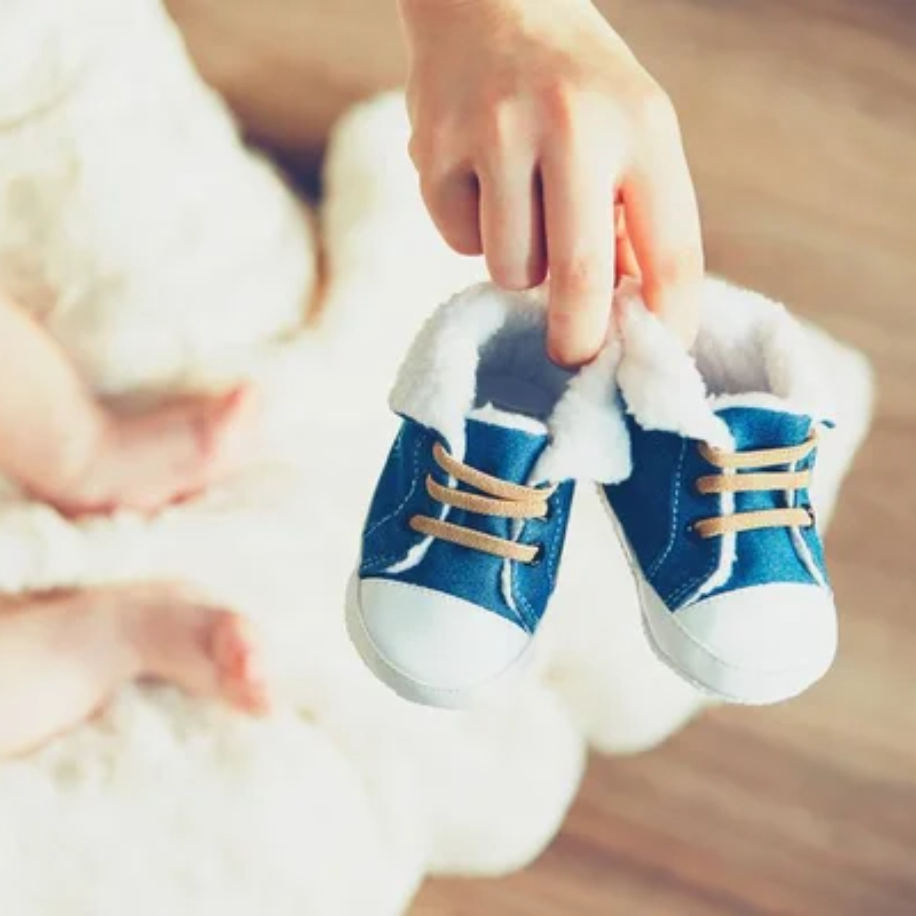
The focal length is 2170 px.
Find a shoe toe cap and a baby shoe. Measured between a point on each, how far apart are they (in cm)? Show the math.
Shoe toe cap: at (436, 640), depth ≈ 55.7 cm
Baby shoe: at (479, 495), depth ≈ 55.8 cm
Offset in the image plane ≈ 3.9 cm
Depth offset = 55.8 − 55.7 = 0.1 cm
Distance = √(offset in the image plane² + depth offset²) = √(3.9² + 0.1²) = 3.9 cm
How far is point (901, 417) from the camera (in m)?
0.77
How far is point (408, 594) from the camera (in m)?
0.56
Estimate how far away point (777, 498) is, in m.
0.56
